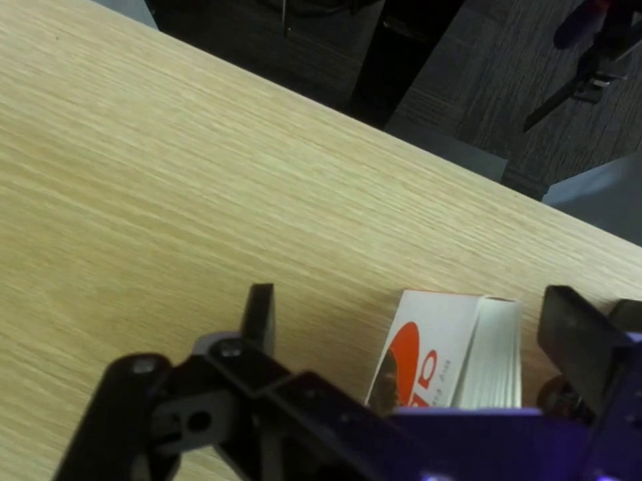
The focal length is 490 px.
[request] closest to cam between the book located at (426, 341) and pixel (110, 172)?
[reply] the book located at (426, 341)
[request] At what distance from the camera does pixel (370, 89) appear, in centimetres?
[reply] 83.7 cm
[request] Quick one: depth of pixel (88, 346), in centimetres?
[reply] 24.5 cm
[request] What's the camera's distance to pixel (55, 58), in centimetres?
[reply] 25.8 cm
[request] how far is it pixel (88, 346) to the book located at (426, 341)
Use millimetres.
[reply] 168 mm
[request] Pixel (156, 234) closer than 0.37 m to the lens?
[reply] yes
